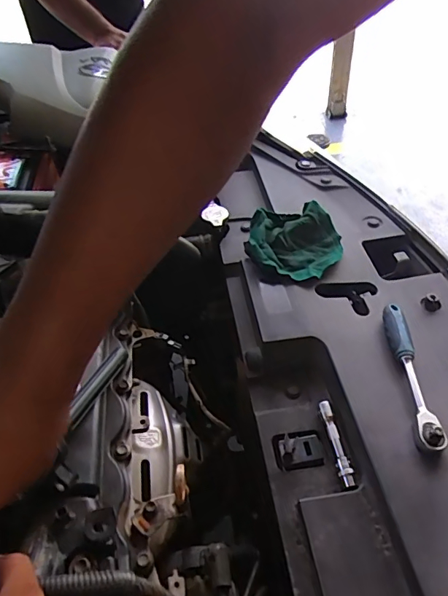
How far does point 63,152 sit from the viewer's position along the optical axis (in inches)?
30.08

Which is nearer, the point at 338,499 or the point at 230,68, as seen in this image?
the point at 230,68

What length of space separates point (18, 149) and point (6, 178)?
58 mm

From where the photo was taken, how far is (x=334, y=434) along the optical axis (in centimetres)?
46.7

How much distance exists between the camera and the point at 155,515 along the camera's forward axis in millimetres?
421

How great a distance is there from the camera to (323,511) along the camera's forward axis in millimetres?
415

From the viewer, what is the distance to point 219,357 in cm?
70.2

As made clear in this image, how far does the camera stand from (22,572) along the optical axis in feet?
0.908

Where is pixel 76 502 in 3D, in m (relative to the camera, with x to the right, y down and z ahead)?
(-0.125, 0.174, 0.382)

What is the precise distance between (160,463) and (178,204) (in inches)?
15.03

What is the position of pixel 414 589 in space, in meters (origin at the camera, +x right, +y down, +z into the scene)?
(0.156, 0.238, 0.368)

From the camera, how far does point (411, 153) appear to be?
6.707 ft

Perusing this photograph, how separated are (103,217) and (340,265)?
43.7cm

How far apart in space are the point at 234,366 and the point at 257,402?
195 millimetres

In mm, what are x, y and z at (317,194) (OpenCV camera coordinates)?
(160, -177, 768)

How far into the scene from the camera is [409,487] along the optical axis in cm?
40.7

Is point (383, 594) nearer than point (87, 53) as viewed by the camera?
Yes

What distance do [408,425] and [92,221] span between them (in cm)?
37.1

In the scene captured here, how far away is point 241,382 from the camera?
72.1 centimetres

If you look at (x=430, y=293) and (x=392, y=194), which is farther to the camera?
(x=392, y=194)

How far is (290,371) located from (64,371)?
31.9 centimetres

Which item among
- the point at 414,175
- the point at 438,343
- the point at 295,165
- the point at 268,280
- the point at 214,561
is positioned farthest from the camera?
the point at 414,175

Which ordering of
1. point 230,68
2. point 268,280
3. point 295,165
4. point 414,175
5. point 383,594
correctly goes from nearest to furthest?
point 230,68 < point 383,594 < point 268,280 < point 295,165 < point 414,175
